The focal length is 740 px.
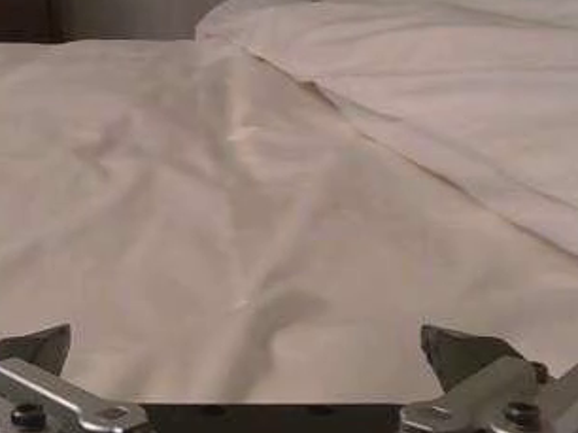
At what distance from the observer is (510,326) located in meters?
0.322

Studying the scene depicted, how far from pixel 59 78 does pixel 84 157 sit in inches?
12.98

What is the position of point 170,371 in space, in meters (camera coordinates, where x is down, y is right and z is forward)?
(0.059, -0.045, 0.282)

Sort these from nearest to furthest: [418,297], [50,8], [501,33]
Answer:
1. [418,297]
2. [501,33]
3. [50,8]

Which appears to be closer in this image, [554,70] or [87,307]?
[87,307]

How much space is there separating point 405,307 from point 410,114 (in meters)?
0.240

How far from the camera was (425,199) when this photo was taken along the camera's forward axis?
49.7cm

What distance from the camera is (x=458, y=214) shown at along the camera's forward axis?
474 mm

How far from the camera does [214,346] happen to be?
0.978ft

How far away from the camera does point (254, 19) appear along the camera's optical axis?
3.513 feet

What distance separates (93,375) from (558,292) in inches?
8.26

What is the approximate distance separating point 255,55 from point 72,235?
582mm

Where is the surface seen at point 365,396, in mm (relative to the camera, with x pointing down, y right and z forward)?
(63, 26, 267)

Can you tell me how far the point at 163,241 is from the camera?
1.473 ft

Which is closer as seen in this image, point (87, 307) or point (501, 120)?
point (87, 307)

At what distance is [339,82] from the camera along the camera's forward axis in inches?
26.74

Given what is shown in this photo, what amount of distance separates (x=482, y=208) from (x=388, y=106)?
0.453 ft

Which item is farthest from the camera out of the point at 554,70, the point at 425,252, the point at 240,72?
the point at 240,72

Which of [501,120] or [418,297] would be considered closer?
[418,297]

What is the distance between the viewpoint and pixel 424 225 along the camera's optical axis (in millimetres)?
452

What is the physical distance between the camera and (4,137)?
0.629 meters

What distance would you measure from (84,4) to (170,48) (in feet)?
7.016

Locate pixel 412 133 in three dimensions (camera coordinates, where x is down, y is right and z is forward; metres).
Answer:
(-0.061, 0.090, 0.551)
